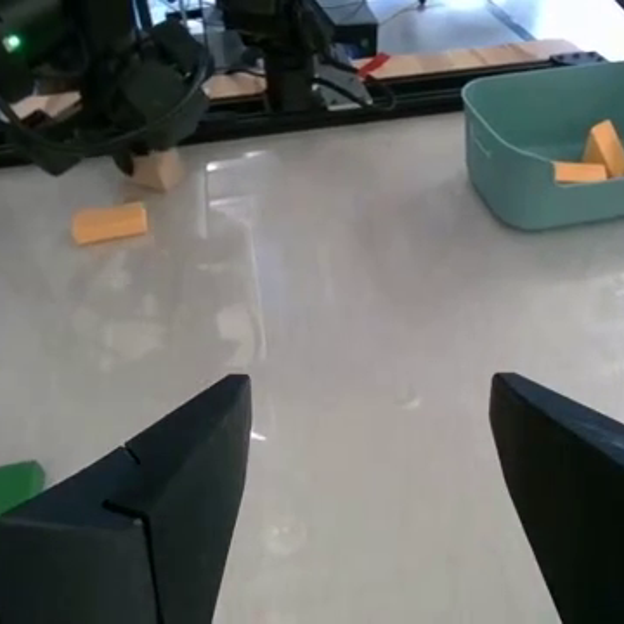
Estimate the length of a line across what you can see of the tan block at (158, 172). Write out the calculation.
True size ≈ 5.2 cm
Edges: (130, 178), (183, 167)
Apparent size = √((183 − 130)² + (178 − 167)²) = 54 px
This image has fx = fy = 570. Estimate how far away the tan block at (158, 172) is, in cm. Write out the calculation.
Depth = focal length × true size ÷ apparent size = 570 × 5.2 ÷ 54 = 54.9 cm
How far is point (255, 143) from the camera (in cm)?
59.8
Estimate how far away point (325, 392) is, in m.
0.359
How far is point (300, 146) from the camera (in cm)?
58.6
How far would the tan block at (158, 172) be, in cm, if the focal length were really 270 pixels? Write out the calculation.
Depth = focal length × true size ÷ apparent size = 270 × 5.2 ÷ 54 = 26.0 cm
